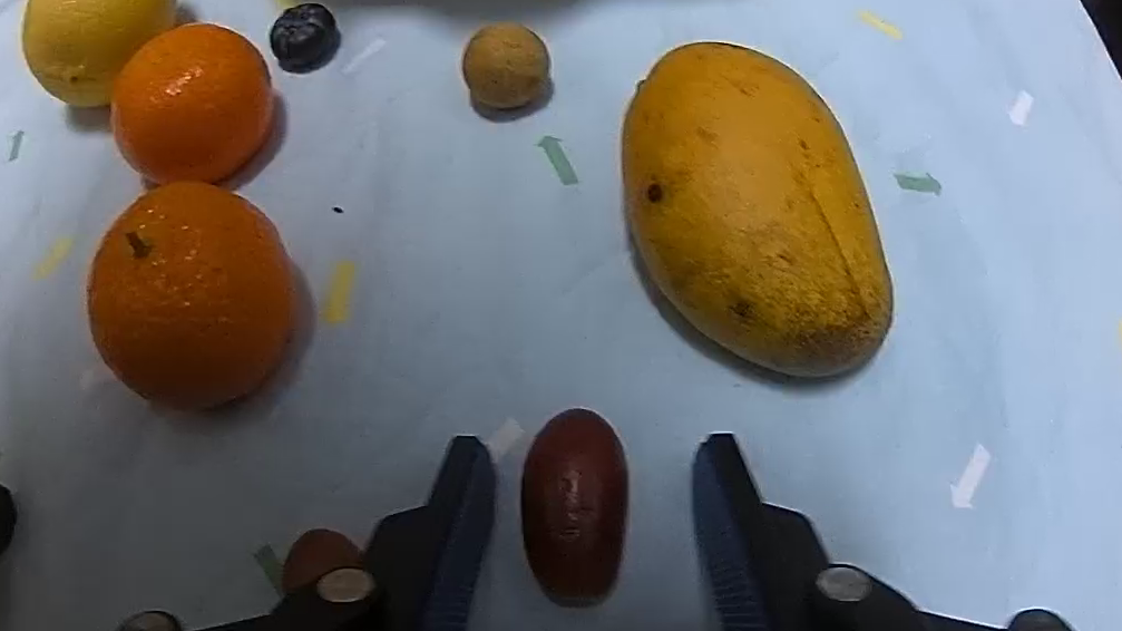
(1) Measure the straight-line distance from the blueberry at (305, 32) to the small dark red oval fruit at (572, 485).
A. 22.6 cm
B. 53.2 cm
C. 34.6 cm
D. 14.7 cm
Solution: D. 14.7 cm
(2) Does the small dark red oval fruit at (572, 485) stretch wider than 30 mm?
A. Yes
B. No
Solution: B. No
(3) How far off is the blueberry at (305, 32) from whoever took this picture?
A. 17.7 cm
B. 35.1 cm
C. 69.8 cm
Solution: A. 17.7 cm
